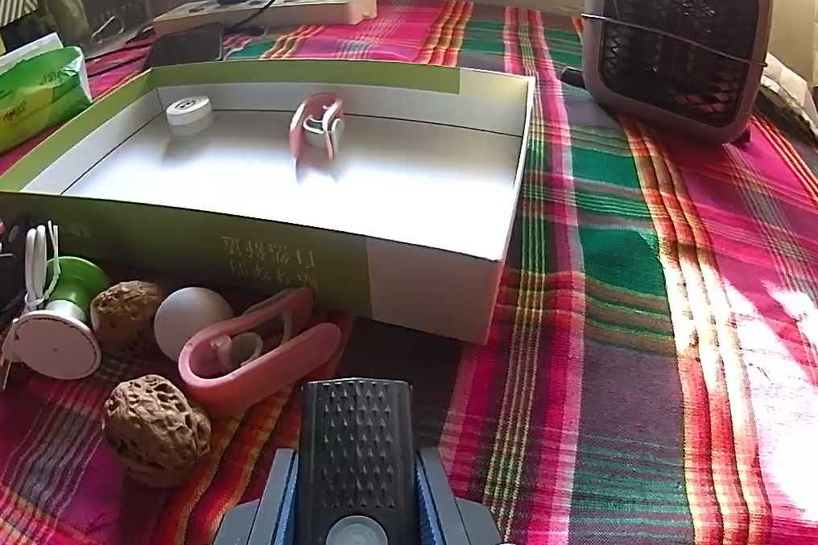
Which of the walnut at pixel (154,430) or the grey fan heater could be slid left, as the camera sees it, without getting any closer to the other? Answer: The walnut
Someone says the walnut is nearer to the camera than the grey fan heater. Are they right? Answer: Yes
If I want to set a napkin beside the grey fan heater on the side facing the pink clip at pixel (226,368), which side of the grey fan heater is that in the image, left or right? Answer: Left
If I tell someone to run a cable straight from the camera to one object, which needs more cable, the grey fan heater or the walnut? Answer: The grey fan heater
